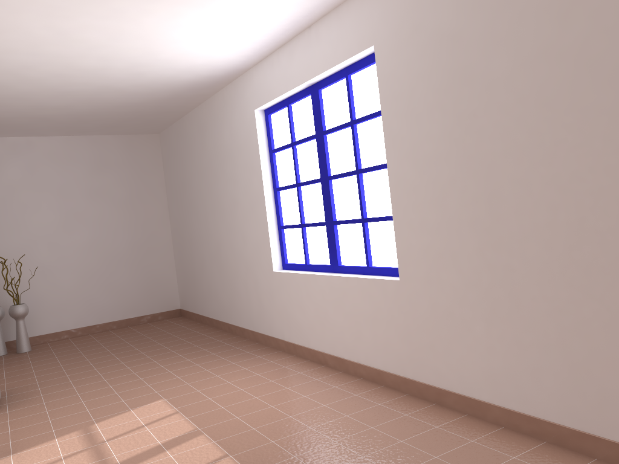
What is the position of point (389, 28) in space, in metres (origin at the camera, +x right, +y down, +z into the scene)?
(0.46, -1.17, 3.09)

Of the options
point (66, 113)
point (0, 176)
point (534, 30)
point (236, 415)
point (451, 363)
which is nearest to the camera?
point (534, 30)

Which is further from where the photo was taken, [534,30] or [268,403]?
[268,403]

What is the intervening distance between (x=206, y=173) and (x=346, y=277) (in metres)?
2.72

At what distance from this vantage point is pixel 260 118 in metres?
4.73

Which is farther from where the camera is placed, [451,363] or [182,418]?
[182,418]

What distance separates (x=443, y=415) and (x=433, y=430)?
0.64ft

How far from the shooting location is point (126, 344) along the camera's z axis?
581 centimetres

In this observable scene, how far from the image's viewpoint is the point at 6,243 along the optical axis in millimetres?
6324

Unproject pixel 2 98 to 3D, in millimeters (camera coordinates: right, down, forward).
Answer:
(-2696, -1177, 4712)

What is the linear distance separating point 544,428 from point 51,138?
628 cm

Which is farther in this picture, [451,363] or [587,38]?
[451,363]

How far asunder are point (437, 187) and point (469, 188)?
0.23 meters

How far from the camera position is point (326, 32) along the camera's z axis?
3.64 metres

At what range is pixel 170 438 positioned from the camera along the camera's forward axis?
304cm

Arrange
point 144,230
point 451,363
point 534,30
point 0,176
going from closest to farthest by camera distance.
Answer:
point 534,30
point 451,363
point 0,176
point 144,230

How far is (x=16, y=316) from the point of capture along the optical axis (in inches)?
236

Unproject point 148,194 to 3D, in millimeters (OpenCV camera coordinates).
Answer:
(-2157, -498, 7178)

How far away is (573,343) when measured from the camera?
232 cm

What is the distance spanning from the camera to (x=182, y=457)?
277cm

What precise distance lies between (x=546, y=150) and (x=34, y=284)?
6076 millimetres

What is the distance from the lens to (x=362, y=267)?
3.75 metres

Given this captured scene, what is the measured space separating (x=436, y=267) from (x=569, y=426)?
100 centimetres
